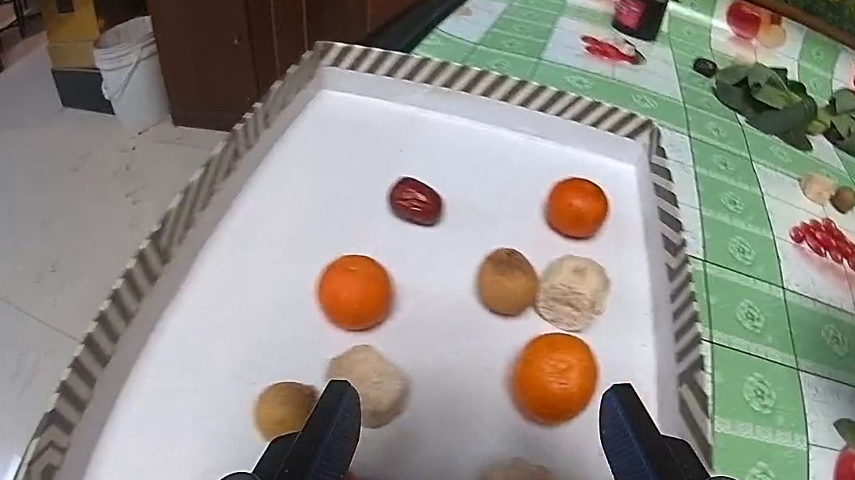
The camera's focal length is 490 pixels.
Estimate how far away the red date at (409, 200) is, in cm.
24.1
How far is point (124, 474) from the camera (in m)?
0.138
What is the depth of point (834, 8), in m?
1.007
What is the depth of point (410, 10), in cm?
45.2
